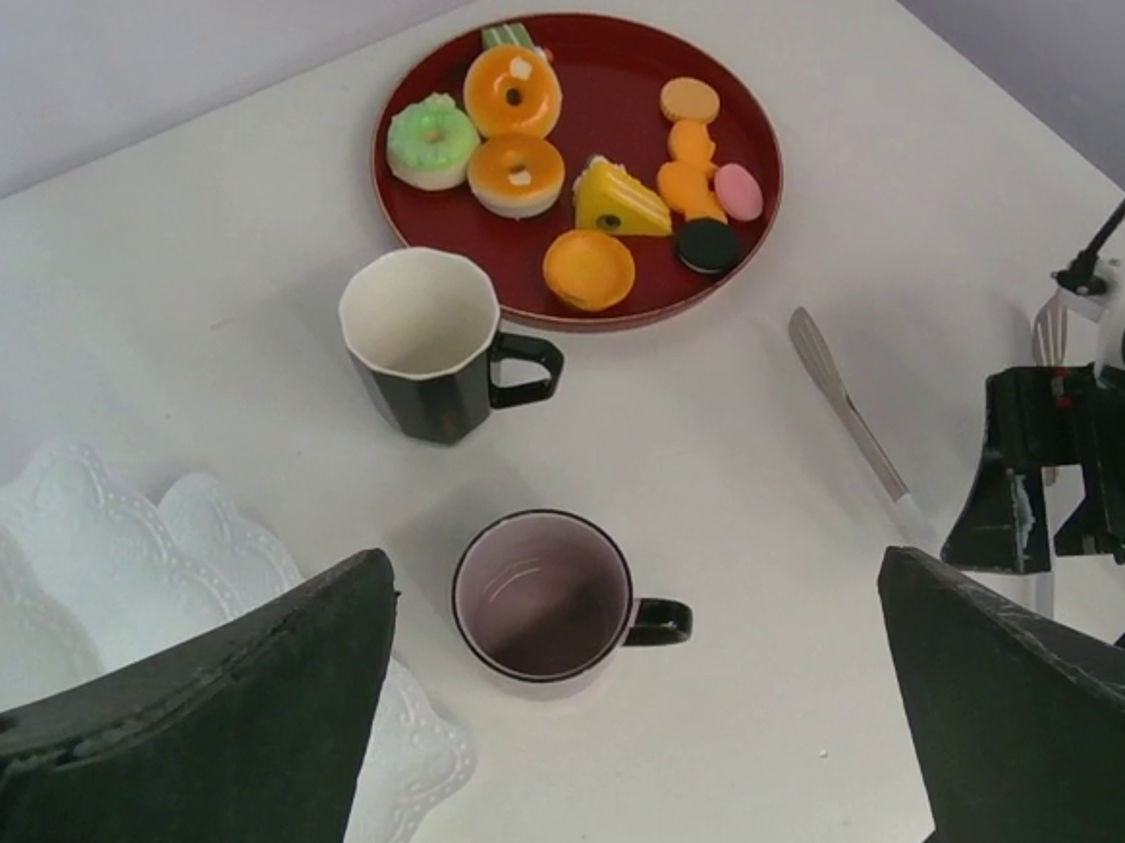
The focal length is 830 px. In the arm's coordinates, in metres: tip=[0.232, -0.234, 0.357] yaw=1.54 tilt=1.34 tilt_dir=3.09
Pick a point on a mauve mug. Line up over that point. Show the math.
Mauve mug: at (543, 597)
Going straight down, the gripper lands at: (577, 772)
Gap right in the picture ≈ -0.024 m
Gap up in the picture ≈ 0.094 m
Picture right, in the arm's axes = (cos(yaw), sin(yaw)) = (cos(1.54), sin(1.54)) = (0.031, 1.000)
Picture up, in the arm's axes = (-sin(yaw), cos(yaw)) = (-1.000, 0.031)
Move = gap right × picture right + gap up × picture up = -0.024 × (0.031, 1.000) + 0.094 × (-1.000, 0.031) = (-0.095, -0.021) m
New position = tip + move = (0.232, -0.234) + (-0.095, -0.021) = (0.137, -0.255) m
Distance to move = √((-0.095)² + (-0.021)²) = 0.097 m
Lined up already (within 0.02 m)? 0.097 ≥ 0.02, so no
